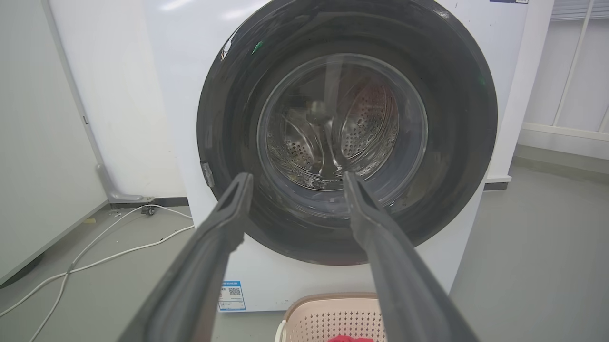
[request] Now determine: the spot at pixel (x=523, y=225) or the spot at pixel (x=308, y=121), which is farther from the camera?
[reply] the spot at pixel (x=523, y=225)
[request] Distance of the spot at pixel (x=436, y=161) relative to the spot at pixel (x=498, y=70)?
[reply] 18.4 cm
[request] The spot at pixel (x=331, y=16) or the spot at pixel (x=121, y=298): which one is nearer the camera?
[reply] the spot at pixel (x=331, y=16)
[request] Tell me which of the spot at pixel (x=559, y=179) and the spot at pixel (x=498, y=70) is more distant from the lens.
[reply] the spot at pixel (x=559, y=179)
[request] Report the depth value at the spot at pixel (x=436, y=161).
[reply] 40.8 cm
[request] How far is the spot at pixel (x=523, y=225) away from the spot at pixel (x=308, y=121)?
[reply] 102.8 cm
